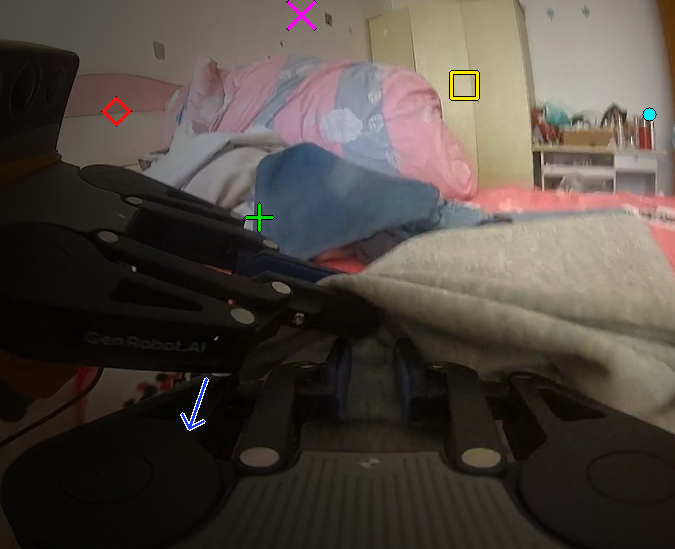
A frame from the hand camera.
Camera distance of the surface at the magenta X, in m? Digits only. 1.94
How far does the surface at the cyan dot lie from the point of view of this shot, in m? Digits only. 1.76
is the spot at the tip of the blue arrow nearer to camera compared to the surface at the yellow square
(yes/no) yes
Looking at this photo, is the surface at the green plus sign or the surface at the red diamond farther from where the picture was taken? surface at the red diamond
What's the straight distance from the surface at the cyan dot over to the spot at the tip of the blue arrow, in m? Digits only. 2.97
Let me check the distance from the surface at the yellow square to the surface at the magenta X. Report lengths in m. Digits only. 1.20
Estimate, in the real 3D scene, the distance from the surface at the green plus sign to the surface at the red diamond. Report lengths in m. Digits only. 1.05
